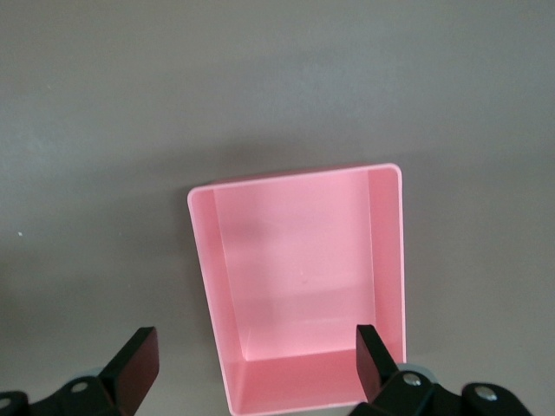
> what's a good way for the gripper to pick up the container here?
pinch one of its side walls near the rim and lift slowly so it stays level.
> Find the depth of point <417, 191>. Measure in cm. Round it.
I'd say 48 cm.
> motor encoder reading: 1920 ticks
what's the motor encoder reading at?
1920 ticks
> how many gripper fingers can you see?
there are two gripper fingers in view.
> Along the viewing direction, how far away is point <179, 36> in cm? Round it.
It's roughly 42 cm from the lens.
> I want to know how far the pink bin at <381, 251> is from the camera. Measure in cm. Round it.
Roughly 46 cm from the viewpoint.
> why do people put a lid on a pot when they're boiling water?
the lid traps heat, so the water boils faster.
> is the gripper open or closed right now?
it's open, with a wide gap between the two fingers.
